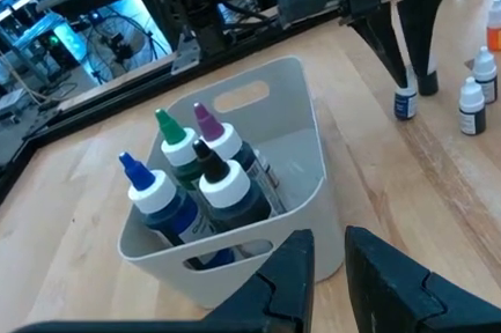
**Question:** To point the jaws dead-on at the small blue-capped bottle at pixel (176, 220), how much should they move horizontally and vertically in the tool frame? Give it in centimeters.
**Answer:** Go 8.4cm left and 5.5cm down.

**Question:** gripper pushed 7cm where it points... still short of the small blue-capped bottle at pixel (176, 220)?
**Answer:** yes

